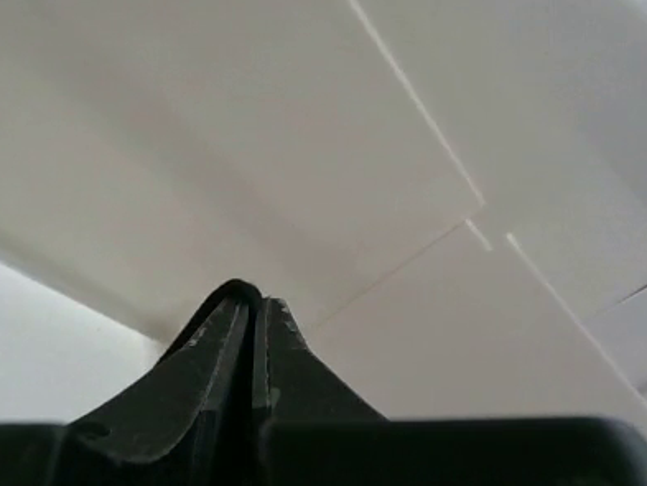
the spot at pixel column 494, row 233 z-depth ... 1218 mm
range the spot at pixel column 494, row 233 to the spot at pixel column 463, row 435 ... 1225 mm
distance the spot at pixel column 405, row 223 to the spot at pixel column 489, row 406 ... 315 mm
the spot at pixel column 470, row 308 observed depth ... 1050 mm
measured depth of the spot at pixel column 596, row 106 ... 1075 mm
the spot at pixel column 489, row 406 z-depth ... 966 mm
the spot at pixel column 463, row 435 camera range ... 33 mm
